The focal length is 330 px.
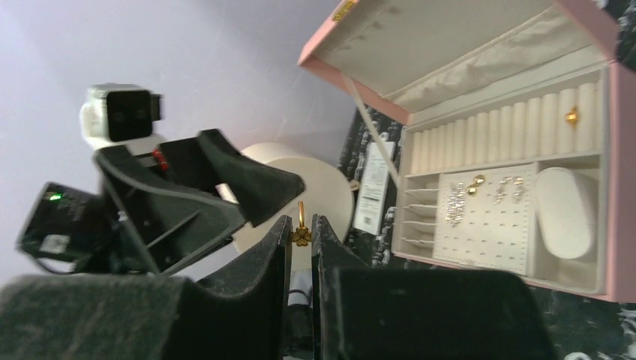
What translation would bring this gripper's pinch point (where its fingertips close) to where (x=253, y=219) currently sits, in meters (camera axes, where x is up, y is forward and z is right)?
(-0.013, 0.131, -0.048)

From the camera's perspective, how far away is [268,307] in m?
0.075

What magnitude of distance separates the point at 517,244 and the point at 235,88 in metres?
0.611

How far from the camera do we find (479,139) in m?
0.343

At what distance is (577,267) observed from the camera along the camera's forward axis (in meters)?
0.242

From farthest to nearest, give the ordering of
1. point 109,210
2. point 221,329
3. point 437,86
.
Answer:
point 437,86 > point 109,210 > point 221,329

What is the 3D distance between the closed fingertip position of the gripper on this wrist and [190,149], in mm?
177

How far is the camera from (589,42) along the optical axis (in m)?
0.248

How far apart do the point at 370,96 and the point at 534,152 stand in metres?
0.198

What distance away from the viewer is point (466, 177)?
34.2 centimetres

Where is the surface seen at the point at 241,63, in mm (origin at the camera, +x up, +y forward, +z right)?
(256, 692, -165)

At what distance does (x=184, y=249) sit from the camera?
0.223 metres

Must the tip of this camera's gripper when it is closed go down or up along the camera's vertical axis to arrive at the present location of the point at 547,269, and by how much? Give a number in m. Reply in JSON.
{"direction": "down", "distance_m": 0.052}

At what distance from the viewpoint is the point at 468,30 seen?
0.901 ft

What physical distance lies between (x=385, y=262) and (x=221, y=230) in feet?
1.357

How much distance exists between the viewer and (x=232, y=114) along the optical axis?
72.2cm

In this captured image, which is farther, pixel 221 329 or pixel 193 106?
pixel 193 106

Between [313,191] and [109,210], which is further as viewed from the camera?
[313,191]

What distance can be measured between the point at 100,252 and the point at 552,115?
41.0 centimetres

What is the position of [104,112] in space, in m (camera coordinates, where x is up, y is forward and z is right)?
(0.055, 0.249, -0.165)

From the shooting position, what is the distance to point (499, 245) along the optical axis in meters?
0.290

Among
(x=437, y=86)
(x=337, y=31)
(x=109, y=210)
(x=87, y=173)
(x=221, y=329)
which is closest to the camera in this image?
(x=221, y=329)

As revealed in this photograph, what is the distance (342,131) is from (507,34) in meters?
0.563

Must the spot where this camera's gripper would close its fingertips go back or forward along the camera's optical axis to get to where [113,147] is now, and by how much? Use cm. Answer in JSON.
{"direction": "forward", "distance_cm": 8.4}

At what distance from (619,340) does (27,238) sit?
483 millimetres

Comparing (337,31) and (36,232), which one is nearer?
(36,232)

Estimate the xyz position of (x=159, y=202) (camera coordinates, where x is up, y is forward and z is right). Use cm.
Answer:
(-1.3, 22.3, -11.0)
